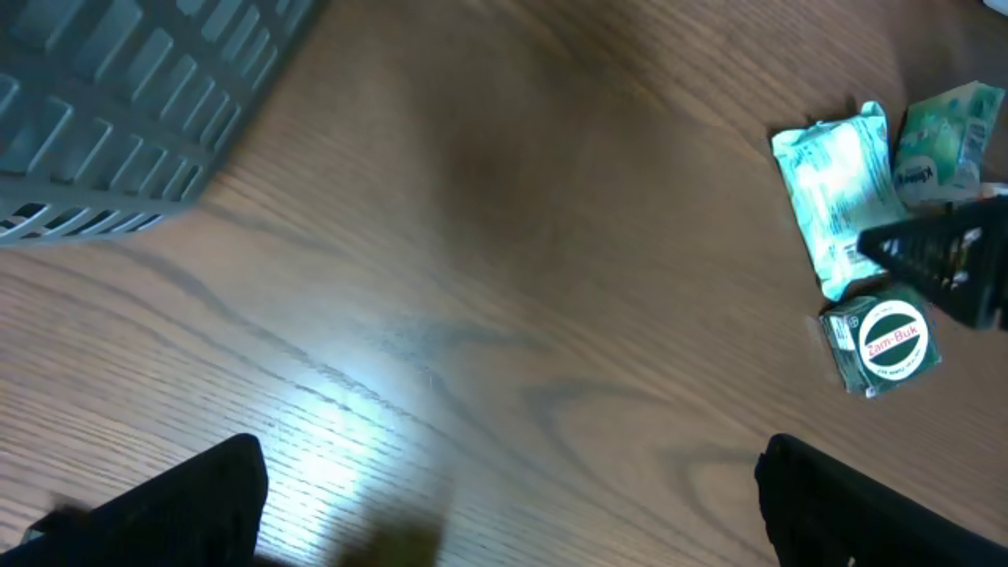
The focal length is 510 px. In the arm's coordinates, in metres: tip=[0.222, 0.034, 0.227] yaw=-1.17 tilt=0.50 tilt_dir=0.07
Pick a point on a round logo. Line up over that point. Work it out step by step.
Round logo: at (893, 325)
Where the gripper would land: (441, 340)
Gap right in the image ≈ 0.312 m
Gap up in the image ≈ 0.011 m
Image right, in the arm's axes = (cos(yaw), sin(yaw)) = (cos(-1.17), sin(-1.17)) = (0.390, -0.921)
Image up, in the arm's axes = (-sin(yaw), cos(yaw)) = (0.921, 0.390)
Move = gap right * image right + gap up * image up = 0.312 * (0.390, -0.921) + 0.011 * (0.921, 0.390) = (0.132, -0.283) m
New position = tip + move = (0.222, 0.034) + (0.132, -0.283) = (0.354, -0.249) m
Distance to move = sqrt(0.132^2 + (-0.283)^2) = 0.312 m
Lined up before moving (within 0.02 m)? 0.312 >= 0.02, so no
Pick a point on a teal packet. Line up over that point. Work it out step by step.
Teal packet: at (950, 120)
Where the gripper would land: (441, 340)
Gap right in the image ≈ 0.330 m
Gap up in the image ≈ 0.149 m
Image right, in the arm's axes = (cos(yaw), sin(yaw)) = (cos(-1.17), sin(-1.17)) = (0.390, -0.921)
Image up, in the arm's axes = (-sin(yaw), cos(yaw)) = (0.921, 0.390)
Move = gap right * image right + gap up * image up = 0.330 * (0.390, -0.921) + 0.149 * (0.921, 0.390) = (0.266, -0.246) m
New position = tip + move = (0.222, 0.034) + (0.266, -0.246) = (0.488, -0.212) m
Distance to move = sqrt(0.266^2 + (-0.246)^2) = 0.362 m
Lined up before moving (within 0.02 m)? 0.362 >= 0.02, so no
